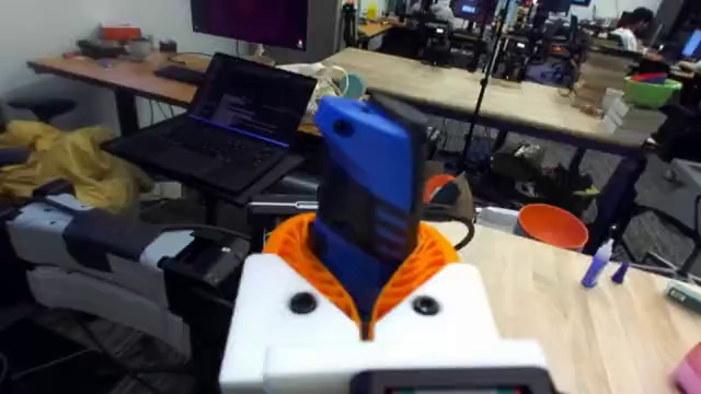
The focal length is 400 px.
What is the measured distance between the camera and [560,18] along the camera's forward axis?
4711 mm

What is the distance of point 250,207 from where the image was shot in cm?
26.5

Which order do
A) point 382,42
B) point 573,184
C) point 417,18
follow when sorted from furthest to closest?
point 382,42
point 417,18
point 573,184

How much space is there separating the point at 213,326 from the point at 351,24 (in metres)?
3.013

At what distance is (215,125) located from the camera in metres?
0.995

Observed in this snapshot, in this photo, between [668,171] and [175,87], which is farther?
[668,171]

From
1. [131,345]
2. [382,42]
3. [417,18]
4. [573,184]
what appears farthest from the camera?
[382,42]

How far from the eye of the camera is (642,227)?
2.550 meters

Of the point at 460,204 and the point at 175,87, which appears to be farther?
the point at 175,87

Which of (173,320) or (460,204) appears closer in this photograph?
(173,320)

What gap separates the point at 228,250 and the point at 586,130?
2.003 meters

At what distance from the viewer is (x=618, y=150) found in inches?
74.09

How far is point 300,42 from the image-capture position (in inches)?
65.95

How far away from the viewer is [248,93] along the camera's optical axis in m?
1.006

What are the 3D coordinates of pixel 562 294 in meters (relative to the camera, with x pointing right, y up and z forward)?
(0.371, -0.188, 0.719)

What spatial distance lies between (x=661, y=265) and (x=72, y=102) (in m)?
2.900

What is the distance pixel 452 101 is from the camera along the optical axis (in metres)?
2.036

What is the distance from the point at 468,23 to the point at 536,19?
2.684 ft

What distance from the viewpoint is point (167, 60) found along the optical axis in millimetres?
1865

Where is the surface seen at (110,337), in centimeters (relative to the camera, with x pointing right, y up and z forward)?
(-86.6, -52.0, 141.1)

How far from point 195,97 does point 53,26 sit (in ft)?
3.522

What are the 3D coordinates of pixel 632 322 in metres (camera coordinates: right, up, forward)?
(0.470, -0.224, 0.680)

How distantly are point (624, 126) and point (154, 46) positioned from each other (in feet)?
7.610
